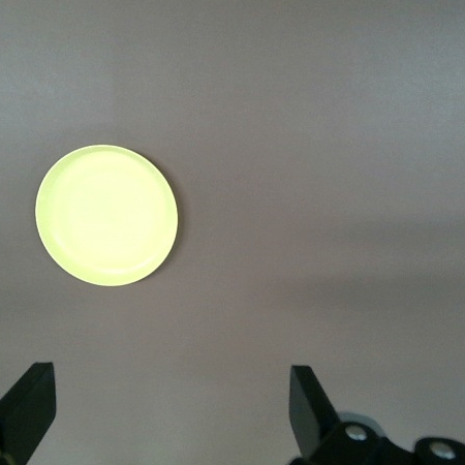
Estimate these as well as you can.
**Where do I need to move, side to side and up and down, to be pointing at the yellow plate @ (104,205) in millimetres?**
Left 115mm, up 50mm.

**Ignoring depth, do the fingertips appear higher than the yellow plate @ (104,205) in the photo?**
No.

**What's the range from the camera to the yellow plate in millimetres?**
526mm.

